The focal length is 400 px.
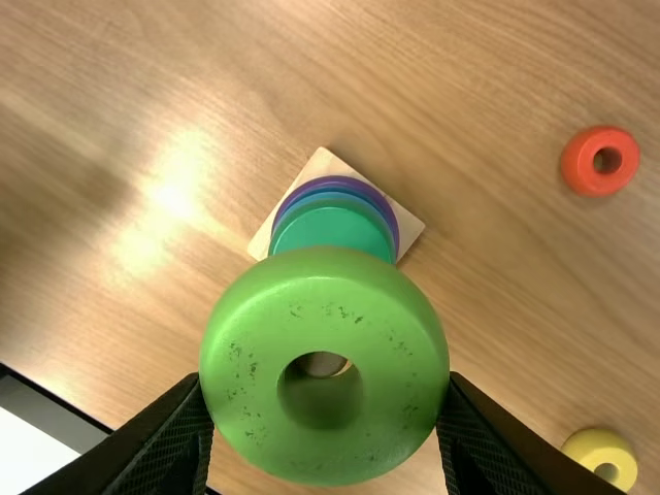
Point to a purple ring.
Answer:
(281, 210)

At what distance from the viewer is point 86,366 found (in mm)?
301

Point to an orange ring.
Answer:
[600,161]

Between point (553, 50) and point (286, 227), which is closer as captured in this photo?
point (286, 227)

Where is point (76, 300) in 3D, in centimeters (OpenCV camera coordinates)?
(-18.1, 3.8, 29.2)

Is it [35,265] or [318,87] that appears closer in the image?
[318,87]

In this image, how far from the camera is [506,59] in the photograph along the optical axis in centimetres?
25.1

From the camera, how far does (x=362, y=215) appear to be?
6.94 inches

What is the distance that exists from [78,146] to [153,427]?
0.875 ft

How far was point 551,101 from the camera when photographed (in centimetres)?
25.5

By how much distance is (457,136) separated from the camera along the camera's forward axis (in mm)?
261

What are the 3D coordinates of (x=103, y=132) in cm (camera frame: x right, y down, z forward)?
(-14.9, -7.9, 26.9)

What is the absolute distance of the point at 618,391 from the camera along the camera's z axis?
0.290 metres

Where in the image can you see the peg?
[323,363]

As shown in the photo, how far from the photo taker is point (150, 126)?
267mm

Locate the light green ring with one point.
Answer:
[320, 284]

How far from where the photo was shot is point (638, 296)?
0.276 metres

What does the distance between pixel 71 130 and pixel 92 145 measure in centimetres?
1.7

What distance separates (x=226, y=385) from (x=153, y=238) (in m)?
0.226

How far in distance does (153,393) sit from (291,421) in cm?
26.3

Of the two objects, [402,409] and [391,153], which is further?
[391,153]

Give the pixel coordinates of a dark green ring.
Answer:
(330, 231)
